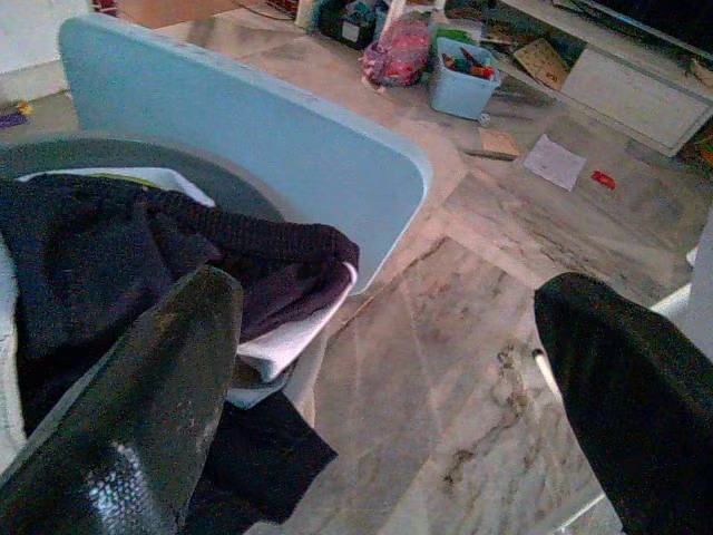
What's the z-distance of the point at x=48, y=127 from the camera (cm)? 122.4 centimetres
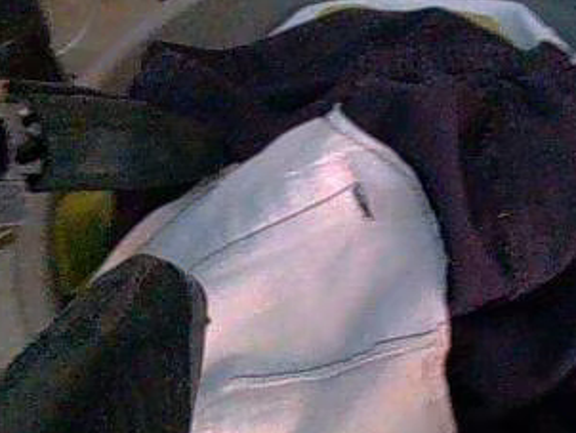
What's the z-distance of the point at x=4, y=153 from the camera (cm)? 23.8 centimetres
